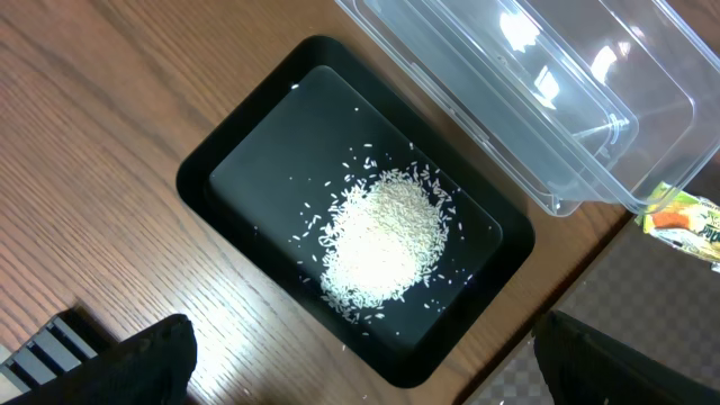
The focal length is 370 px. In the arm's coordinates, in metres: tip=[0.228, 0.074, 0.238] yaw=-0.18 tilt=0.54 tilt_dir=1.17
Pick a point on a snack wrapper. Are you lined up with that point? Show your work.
Snack wrapper: pixel (683, 225)
Where the gripper would land: (326, 256)
Offset right in the picture ≈ 0.352 m
Offset up in the picture ≈ 0.034 m
Picture right, in the arm's axes = (cos(yaw), sin(yaw)) = (cos(-0.18), sin(-0.18)) = (0.984, -0.179)
Picture up, in the arm's axes = (-sin(yaw), cos(yaw)) = (0.179, 0.984)
Move = offset right · picture right + offset up · picture up = 0.352 · (0.984, -0.179) + 0.034 · (0.179, 0.984) = (0.352, -0.030) m
Target = tip + move = (0.228, 0.074) + (0.352, -0.030) = (0.580, 0.044) m
Length of the move = √(0.352² + (-0.030)²) = 0.353 m
Lined up (within 0.02 m)? 0.353 ≥ 0.02, so no
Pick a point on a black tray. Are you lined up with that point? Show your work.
Black tray: pixel (321, 110)
Where the gripper would land: (326, 256)
Offset right in the picture ≈ -0.008 m
Offset up in the picture ≈ 0.138 m
Picture right, in the arm's axes = (cos(yaw), sin(yaw)) = (cos(-0.18), sin(-0.18)) = (0.984, -0.179)
Picture up, in the arm's axes = (-sin(yaw), cos(yaw)) = (0.179, 0.984)
Move = offset right · picture right + offset up · picture up = -0.008 · (0.984, -0.179) + 0.138 · (0.179, 0.984) = (0.017, 0.137) m
Target = tip + move = (0.228, 0.074) + (0.017, 0.137) = (0.245, 0.211) m
Length of the move = √(0.017² + 0.137²) = 0.138 m
Lined up (within 0.02 m)? 0.138 ≥ 0.02, so no
